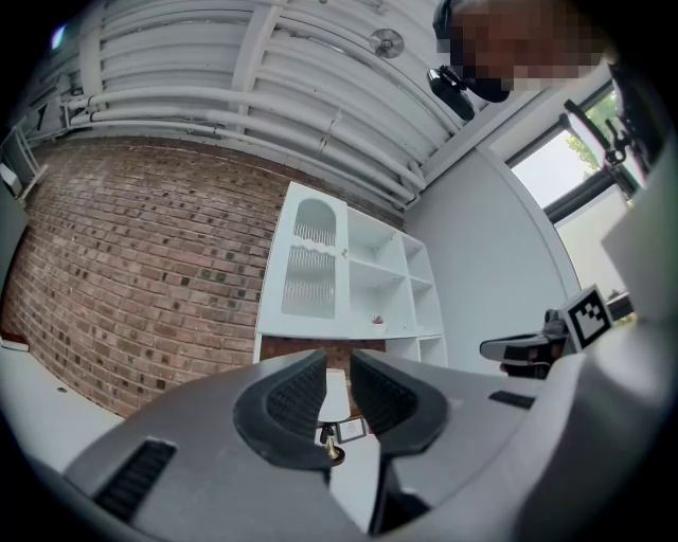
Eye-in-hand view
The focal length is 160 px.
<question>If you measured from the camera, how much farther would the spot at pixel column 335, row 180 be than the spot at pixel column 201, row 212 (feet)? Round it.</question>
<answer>2 ft</answer>
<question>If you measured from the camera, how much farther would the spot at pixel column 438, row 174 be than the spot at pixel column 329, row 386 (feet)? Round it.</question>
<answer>3 ft</answer>
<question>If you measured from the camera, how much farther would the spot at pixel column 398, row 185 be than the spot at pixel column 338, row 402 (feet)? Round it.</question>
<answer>3 ft</answer>
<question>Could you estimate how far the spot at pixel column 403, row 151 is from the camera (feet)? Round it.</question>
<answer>5 ft</answer>
